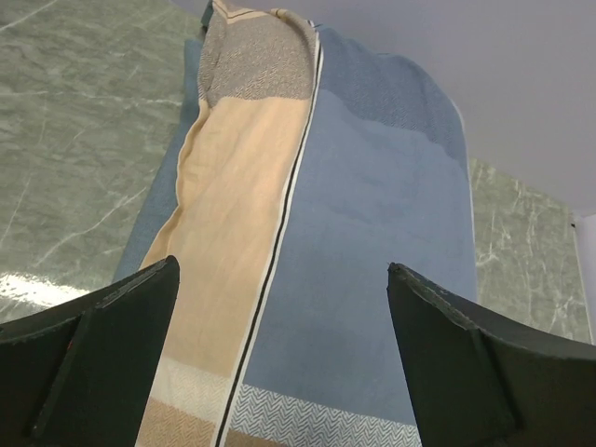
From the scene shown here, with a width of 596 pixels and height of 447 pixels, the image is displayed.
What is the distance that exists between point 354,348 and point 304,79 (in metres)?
0.234

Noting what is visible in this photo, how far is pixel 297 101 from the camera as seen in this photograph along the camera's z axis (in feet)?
1.042

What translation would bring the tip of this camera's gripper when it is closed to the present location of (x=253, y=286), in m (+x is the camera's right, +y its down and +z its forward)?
(-0.022, 0.022, 0.092)

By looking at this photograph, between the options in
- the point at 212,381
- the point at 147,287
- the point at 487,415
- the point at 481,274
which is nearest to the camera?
the point at 487,415

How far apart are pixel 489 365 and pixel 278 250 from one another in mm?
185

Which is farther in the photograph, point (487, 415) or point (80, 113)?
point (80, 113)

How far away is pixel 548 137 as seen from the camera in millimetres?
630

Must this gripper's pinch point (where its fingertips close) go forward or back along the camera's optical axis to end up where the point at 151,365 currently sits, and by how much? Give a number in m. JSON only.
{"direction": "back", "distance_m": 0.025}

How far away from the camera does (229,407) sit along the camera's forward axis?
8.48 inches

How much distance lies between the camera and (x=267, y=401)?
0.707 feet

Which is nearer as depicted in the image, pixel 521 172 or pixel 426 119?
pixel 426 119

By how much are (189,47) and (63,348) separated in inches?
19.71

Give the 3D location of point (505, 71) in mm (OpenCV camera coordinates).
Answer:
(306, -227, 529)

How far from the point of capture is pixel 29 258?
0.347 metres

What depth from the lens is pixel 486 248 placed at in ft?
2.079

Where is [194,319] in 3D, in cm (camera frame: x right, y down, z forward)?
(-7.0, 6.4, 24.7)

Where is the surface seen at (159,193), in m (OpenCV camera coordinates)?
(-0.151, -0.036, 0.402)

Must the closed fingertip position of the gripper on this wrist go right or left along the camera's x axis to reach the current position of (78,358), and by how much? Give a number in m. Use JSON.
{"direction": "left", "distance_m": 0.044}

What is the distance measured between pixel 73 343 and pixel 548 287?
2.605 feet

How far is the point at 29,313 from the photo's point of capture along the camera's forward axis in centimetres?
33.3

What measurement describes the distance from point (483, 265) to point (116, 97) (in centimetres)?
60.6

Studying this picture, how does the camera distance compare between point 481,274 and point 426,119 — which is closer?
point 426,119

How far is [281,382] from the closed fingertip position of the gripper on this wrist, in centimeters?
10.5

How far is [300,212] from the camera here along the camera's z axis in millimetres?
259

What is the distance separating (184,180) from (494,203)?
58.8 cm

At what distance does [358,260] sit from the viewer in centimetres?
26.1

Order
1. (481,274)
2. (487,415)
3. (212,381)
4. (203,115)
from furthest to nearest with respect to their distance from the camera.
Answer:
(481,274), (203,115), (212,381), (487,415)
